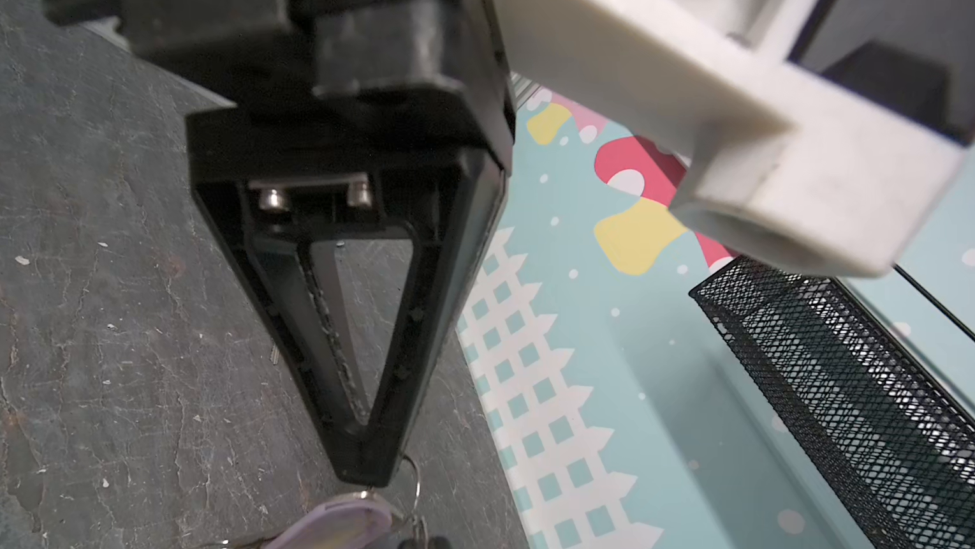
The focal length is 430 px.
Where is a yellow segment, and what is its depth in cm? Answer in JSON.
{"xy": [634, 234], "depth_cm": 61.6}
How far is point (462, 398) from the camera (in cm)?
65.1
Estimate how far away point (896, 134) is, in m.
0.064
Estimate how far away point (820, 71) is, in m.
0.066
